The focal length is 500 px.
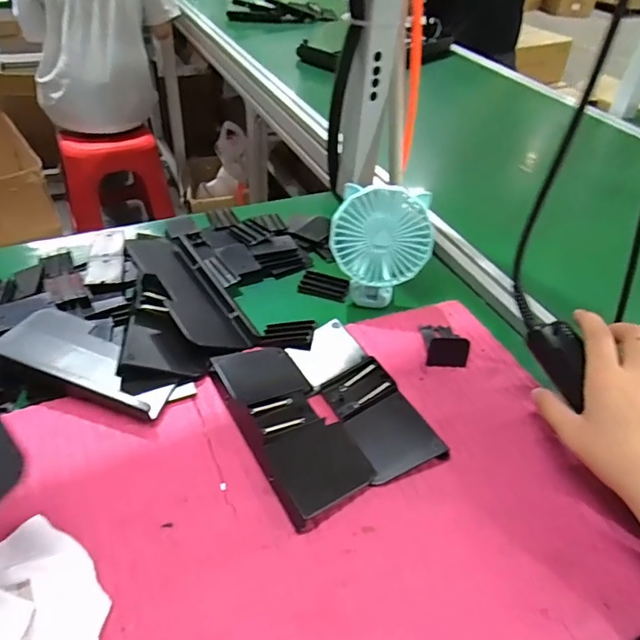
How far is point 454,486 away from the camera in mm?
384

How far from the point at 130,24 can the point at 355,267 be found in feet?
4.367

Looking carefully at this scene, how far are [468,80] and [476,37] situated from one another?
28.7 cm

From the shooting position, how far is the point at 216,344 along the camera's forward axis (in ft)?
1.569

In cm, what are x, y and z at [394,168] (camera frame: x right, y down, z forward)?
(10.1, -20.5, 67.3)

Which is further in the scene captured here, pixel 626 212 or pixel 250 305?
pixel 626 212

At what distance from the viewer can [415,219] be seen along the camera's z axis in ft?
1.592

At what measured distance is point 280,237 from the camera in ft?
2.006

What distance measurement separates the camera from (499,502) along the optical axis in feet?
1.240

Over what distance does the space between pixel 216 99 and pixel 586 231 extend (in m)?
1.888

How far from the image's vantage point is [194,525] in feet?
1.138

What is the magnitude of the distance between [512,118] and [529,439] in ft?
4.763

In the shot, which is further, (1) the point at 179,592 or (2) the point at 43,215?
(2) the point at 43,215

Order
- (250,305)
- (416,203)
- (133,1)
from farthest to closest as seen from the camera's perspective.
(133,1)
(250,305)
(416,203)

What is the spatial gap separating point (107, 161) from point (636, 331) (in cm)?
162.6

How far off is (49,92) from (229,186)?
0.592m

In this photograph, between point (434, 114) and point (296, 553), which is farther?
point (434, 114)

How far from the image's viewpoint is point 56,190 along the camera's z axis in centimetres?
177.3

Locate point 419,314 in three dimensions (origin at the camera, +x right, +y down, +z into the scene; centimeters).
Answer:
(10.6, -0.5, 53.1)

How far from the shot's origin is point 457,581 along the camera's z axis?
0.332 metres

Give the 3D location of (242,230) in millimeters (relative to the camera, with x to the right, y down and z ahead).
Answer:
(-97, -111, 616)

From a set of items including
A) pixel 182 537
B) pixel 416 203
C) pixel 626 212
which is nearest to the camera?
pixel 182 537

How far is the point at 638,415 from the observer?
338 millimetres
